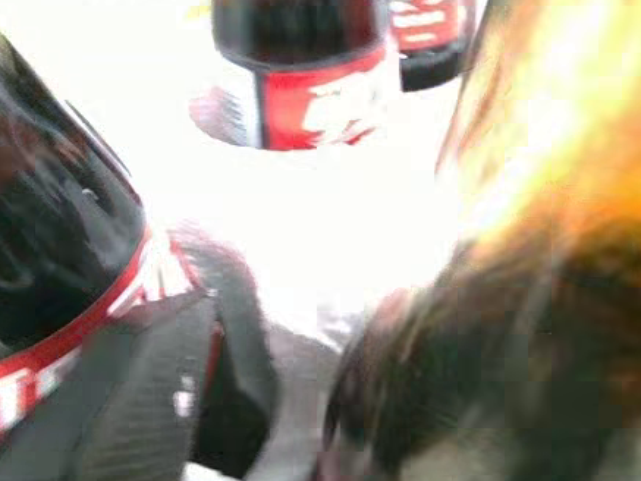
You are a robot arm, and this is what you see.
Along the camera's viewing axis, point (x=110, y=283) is 0.096 meters out.
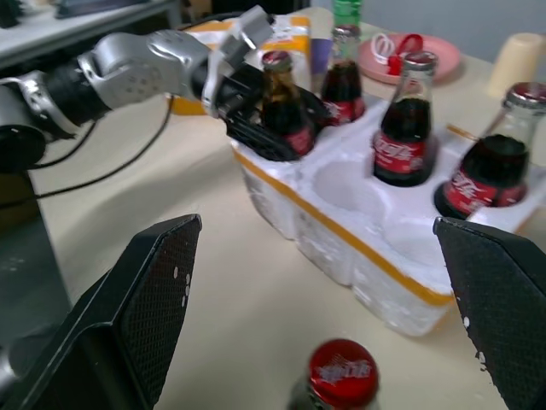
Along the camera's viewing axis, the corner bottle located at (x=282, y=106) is 0.304 meters out.
